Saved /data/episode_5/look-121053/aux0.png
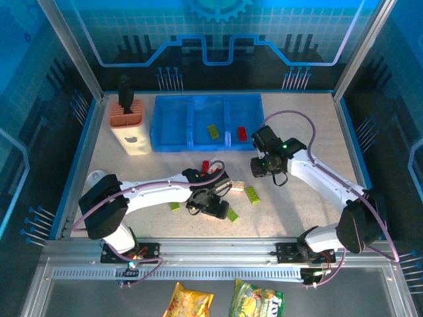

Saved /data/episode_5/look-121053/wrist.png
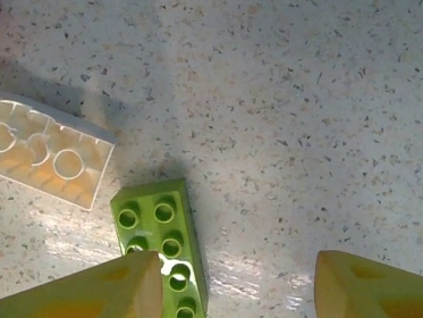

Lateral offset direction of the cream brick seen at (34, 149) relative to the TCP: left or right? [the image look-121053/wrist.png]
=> left
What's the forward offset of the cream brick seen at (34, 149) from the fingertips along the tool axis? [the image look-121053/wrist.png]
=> 9.4 centimetres
